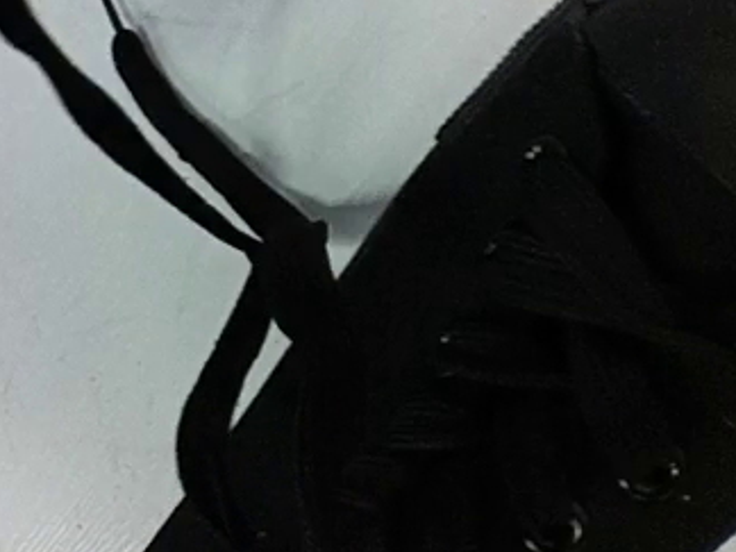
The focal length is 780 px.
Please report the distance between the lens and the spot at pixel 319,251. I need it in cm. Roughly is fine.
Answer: 18
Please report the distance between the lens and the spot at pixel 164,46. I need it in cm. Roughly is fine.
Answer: 22
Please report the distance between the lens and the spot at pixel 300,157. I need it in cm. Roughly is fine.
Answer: 19
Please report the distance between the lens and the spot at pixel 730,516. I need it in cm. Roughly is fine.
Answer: 10
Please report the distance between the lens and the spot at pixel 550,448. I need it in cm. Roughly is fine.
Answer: 11
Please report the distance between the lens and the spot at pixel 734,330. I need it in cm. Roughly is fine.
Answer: 10
